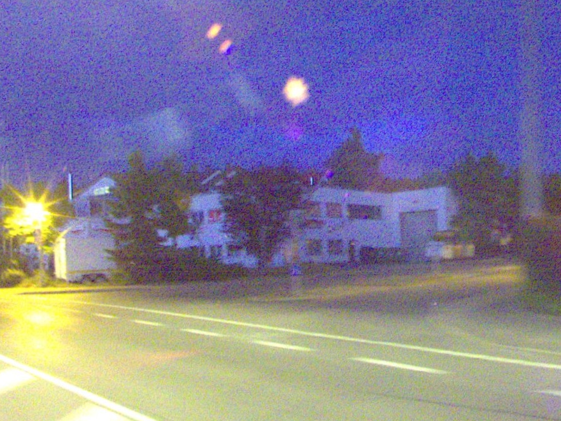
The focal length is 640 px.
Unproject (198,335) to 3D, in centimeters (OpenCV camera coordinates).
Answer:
(-166, 256, 1375)

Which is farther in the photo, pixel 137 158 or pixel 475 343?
pixel 137 158

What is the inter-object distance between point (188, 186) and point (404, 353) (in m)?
26.3

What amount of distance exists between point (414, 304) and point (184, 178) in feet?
62.0

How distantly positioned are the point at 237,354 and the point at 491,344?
4338mm

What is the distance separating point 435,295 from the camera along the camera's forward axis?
70.9 feet

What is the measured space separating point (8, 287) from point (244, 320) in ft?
87.3

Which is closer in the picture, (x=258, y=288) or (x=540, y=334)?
(x=540, y=334)

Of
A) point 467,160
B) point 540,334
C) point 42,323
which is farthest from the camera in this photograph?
point 467,160

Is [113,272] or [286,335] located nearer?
[286,335]

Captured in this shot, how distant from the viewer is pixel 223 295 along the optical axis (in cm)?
2778

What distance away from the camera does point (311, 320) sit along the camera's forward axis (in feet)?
52.9

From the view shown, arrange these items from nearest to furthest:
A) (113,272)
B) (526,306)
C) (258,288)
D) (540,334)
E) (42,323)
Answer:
1. (540,334)
2. (526,306)
3. (42,323)
4. (258,288)
5. (113,272)

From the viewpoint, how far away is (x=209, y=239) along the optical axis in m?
58.5

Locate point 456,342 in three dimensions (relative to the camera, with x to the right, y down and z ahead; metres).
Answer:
(3.15, 2.31, 10.97)

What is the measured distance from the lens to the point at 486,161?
54.6 meters

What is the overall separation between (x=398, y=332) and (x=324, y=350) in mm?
3150

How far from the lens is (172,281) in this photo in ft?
115

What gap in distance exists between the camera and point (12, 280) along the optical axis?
38091mm

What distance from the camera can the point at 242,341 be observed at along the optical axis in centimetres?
1249

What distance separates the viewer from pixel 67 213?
39.0 m

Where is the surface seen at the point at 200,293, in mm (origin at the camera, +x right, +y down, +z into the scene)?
(-3478, 3672, 29456)

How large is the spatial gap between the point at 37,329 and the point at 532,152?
41.6 feet
